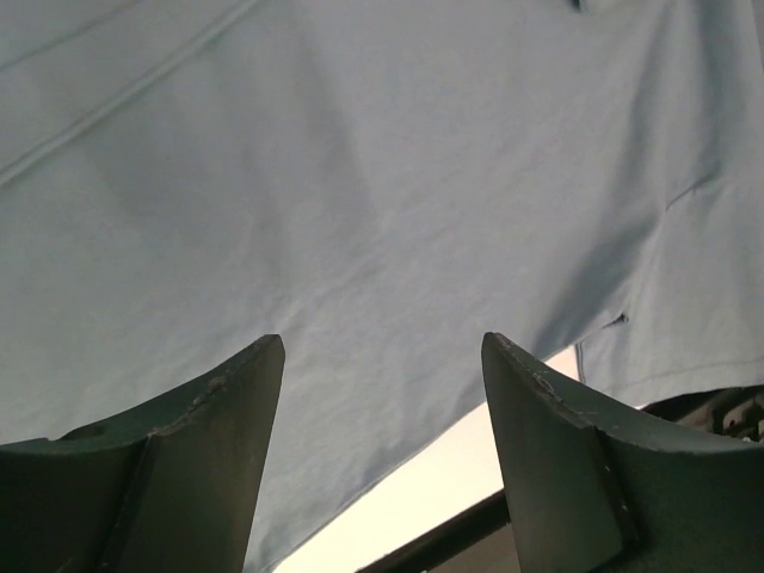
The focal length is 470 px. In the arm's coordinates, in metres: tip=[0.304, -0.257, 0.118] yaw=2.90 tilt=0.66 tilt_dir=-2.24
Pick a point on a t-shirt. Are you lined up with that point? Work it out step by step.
T-shirt: at (377, 184)
Going straight down, the gripper lands at: (321, 272)
Gap right in the picture ≈ 0.030 m
Gap up in the picture ≈ 0.044 m
Picture right, in the arm's axes = (cos(yaw), sin(yaw)) = (cos(2.90), sin(2.90)) = (-0.971, 0.239)
Picture up, in the arm's axes = (-sin(yaw), cos(yaw)) = (-0.239, -0.971)
Move = gap right · picture right + gap up · picture up = 0.030 · (-0.971, 0.239) + 0.044 · (-0.239, -0.971) = (-0.040, -0.036) m
New position = tip + move = (0.304, -0.257) + (-0.040, -0.036) = (0.264, -0.293) m
Distance to move = √((-0.040)² + (-0.036)²) = 0.054 m
Lined up (within 0.02 m)? 0.054 ≥ 0.02, so no
